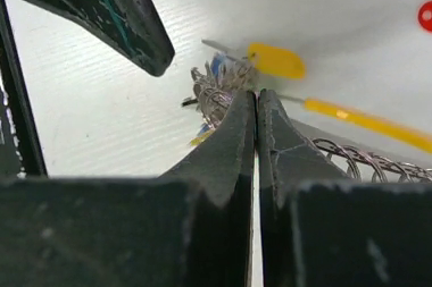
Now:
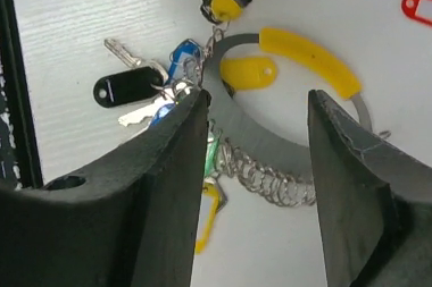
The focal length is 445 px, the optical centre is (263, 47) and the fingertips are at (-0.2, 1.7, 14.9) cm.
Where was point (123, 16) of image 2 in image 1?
[125, 63]
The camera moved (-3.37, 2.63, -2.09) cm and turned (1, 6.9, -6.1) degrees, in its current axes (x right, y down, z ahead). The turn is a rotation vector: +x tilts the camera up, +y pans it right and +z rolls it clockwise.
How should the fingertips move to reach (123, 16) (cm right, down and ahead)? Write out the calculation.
Match in image 1: (125, 63)
Lens distortion: small
Corrected for the turn = (125, 63) rotated by (-1, -6.9, 6.1) degrees = (62, 53)
Parallax in x = 62 − 123 = -61 px
Pixels from centre = 62 − 263 = -201 px
Depth = (focal length × move right − pixels from centre × move ahead) ÷ parallax = (445 × (-3.37) − (-201) × (-2.09)) ÷ (-61) = (-1499.65 − 420.09) ÷ (-61) = -1919.74 ÷ (-61) = 31.5 cm
Right of the camera = (x − centre x) × depth ÷ focal length = (123 − 263) × 31.5 ÷ 445 = -9.9 cm
Down from the camera = (y − centre y) × depth ÷ focal length = (16 − 47) × 31.5 ÷ 445 = -2.2 cm
Offset = (right, down, depth) − fingertips = (-9.9, -2.2, 31.5) − (-0.2, 1.7, 14.9) = (-9.7, -3.9, 16.6) cm
Is that point where the fingertips would close? no
